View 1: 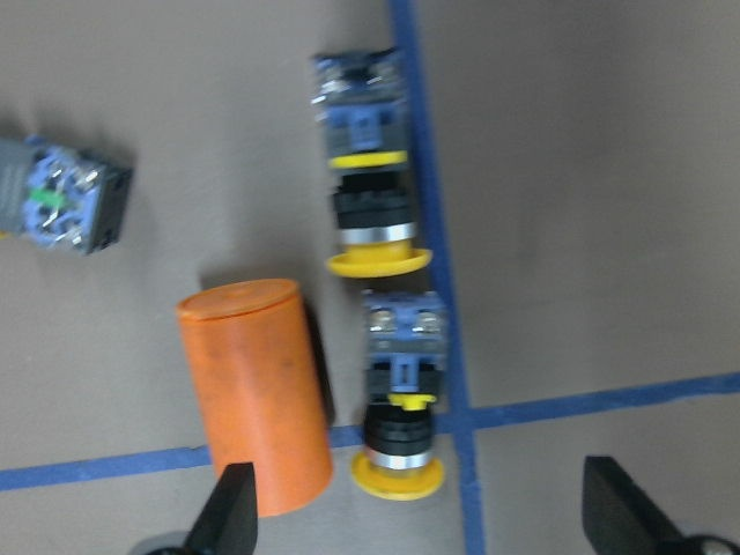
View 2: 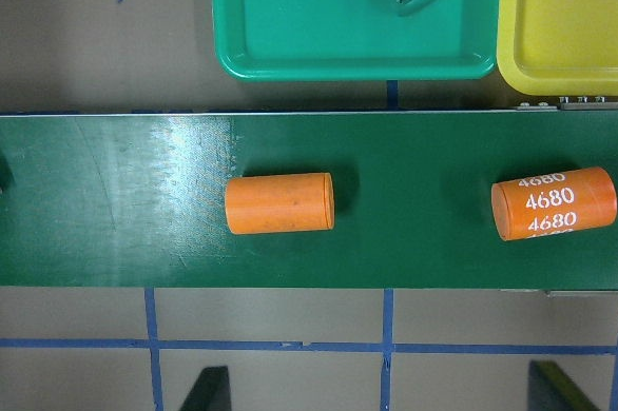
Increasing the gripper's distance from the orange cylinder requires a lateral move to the left.
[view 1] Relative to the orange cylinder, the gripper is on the right.
